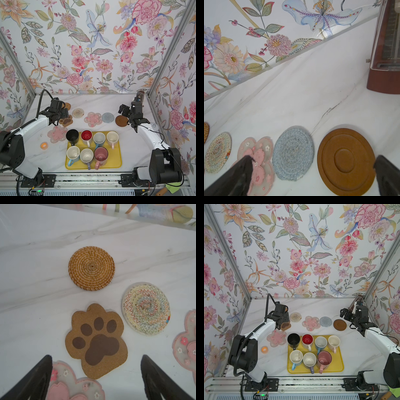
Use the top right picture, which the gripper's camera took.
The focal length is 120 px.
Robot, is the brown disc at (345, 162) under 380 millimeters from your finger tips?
Yep
